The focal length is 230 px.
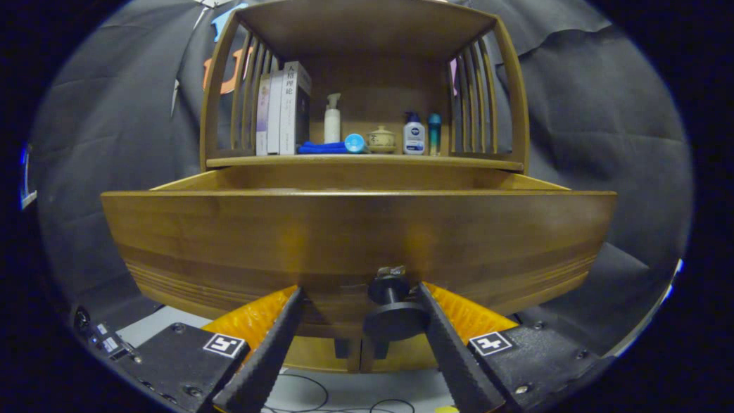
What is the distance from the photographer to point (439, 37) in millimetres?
393

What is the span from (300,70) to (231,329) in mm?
586

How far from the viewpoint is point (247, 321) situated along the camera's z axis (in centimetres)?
8.6

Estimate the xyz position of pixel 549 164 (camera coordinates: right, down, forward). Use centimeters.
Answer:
(80.0, -20.0, 72.8)

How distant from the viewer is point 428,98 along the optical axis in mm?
590

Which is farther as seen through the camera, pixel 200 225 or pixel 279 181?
pixel 279 181

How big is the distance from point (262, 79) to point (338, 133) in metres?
0.269

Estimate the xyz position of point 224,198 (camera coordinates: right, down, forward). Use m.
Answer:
(-0.083, -0.004, 0.113)

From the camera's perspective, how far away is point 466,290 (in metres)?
0.150

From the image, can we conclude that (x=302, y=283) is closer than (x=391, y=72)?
Yes

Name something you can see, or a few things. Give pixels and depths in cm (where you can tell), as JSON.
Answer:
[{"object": "dark knob", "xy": [393, 308]}, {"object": "small lidded jar", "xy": [382, 140], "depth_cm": 55.6}, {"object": "pump bottle", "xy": [332, 119], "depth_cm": 56.4}, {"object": "drawer", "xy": [355, 238], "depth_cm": 12.7}, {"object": "blue cloth", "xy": [323, 148], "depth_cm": 49.2}, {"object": "cabinet", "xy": [365, 83], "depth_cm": 57.3}]

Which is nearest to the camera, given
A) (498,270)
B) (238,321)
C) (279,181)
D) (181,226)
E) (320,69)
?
(238,321)

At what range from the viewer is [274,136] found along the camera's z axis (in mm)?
465

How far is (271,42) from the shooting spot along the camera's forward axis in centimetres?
40.2

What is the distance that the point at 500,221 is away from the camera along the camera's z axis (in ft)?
0.432

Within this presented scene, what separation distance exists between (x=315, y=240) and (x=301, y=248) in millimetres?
11

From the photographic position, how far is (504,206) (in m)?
0.128

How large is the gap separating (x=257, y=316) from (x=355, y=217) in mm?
83
